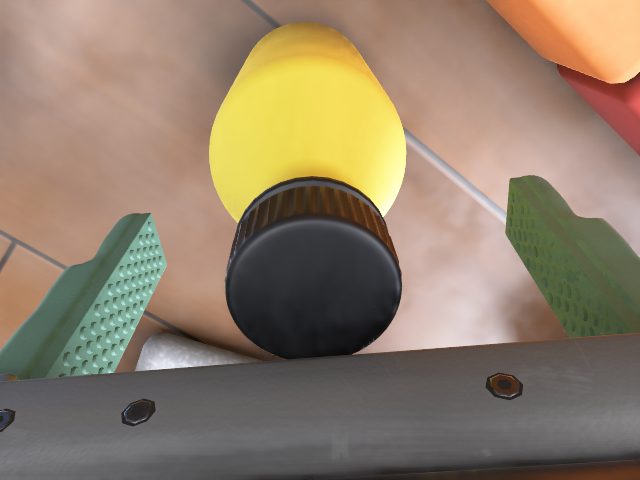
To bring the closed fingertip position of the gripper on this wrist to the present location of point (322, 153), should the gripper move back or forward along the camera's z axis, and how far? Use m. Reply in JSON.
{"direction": "back", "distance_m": 0.069}

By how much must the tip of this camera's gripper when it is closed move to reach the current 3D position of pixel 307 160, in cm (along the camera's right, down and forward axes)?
(-0.5, -0.9, -7.1)

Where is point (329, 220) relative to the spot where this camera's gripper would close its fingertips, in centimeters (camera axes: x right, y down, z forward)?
(-0.2, 0.3, -9.5)

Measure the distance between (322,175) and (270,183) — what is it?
0.40 inches

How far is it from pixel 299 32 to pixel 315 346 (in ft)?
0.360

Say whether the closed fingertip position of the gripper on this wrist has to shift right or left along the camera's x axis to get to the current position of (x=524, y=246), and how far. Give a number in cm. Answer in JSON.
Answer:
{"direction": "right", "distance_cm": 5.5}

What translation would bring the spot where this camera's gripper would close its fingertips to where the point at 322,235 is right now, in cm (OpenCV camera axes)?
(-0.3, 0.5, -9.5)

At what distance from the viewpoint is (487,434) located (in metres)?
0.063

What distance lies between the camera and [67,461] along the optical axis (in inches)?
2.60

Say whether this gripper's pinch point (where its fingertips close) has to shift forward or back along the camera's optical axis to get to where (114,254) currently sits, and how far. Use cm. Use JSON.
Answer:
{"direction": "back", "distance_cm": 2.3}

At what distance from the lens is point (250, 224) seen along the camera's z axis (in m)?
0.074

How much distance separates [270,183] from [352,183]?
0.015 m

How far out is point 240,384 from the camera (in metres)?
0.075

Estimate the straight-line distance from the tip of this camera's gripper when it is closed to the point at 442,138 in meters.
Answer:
0.074

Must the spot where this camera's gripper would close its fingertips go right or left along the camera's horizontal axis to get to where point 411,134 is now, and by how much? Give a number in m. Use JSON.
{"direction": "right", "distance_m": 0.034}

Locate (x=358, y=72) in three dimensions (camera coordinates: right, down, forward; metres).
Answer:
(0.009, -0.037, 0.115)

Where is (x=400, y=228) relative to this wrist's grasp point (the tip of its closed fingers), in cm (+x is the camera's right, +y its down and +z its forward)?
(3.2, 0.0, 6.3)

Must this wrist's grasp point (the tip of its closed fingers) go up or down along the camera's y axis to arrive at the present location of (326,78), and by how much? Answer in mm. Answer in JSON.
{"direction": "up", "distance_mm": 29}

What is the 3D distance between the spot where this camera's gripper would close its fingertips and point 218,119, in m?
0.059

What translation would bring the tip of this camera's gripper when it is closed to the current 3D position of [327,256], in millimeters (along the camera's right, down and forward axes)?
(-2, 8, -93)
